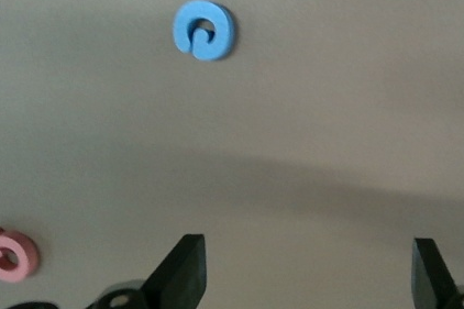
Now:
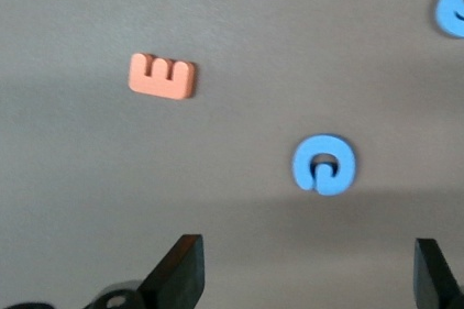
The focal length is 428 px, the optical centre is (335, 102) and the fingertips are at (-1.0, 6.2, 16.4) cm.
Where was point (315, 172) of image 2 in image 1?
[193, 36]
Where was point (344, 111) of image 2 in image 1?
out of view
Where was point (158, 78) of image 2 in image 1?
out of view
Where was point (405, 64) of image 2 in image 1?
out of view
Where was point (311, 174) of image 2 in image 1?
[189, 37]
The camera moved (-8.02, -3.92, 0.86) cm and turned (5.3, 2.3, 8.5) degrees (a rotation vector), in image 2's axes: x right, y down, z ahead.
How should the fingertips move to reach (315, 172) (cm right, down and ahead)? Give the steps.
In image 1: (193, 36)
Lens distortion: small
Without the rotation = (193, 36) rotated by (-5.3, -2.3, -8.5) degrees = (170, 98)
Disparity in x = 170 − 315 = -145 px
Pixels from centre = 170 − 335 = -165 px
Depth = (focal length × move right − pixels from centre × move ahead) ÷ disparity = (428 × (-8.02) − (-165) × 0.86) ÷ (-145) = (-3432.56 − (-141.9)) ÷ (-145) = -3290.66 ÷ (-145) = 22.7 cm
Right of the camera = (x − centre x) × depth ÷ focal length = (315 − 335) × 22.7 ÷ 428 = -1.1 cm
Down from the camera = (y − centre y) × depth ÷ focal length = (172 − 102) × 22.7 ÷ 428 = 3.7 cm
From the fingertips = (right, down, depth) − fingertips = (-1.1, 3.7, 22.7) − (-1.0, 6.2, 16.4) = (-0.1, -2.5, 6.3) cm
Between the fingers? no
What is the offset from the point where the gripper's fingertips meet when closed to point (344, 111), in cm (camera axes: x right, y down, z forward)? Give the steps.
In image 1: out of view, so can't triangulate
Depth by eye ≈ 22.5 cm
Right of the camera = (x − centre x) × depth ÷ focal length = (344 − 335) × 22.5 ÷ 428 = 0.5 cm
Down from the camera = (y − centre y) × depth ÷ focal length = (111 − 102) × 22.5 ÷ 428 = 0.5 cm
From the fingertips = (right, down, depth) − fingertips = (0.5, 0.5, 22.5) − (-1.0, 6.2, 16.4) = (1.5, -5.7, 6.1) cm
Between the fingers? no
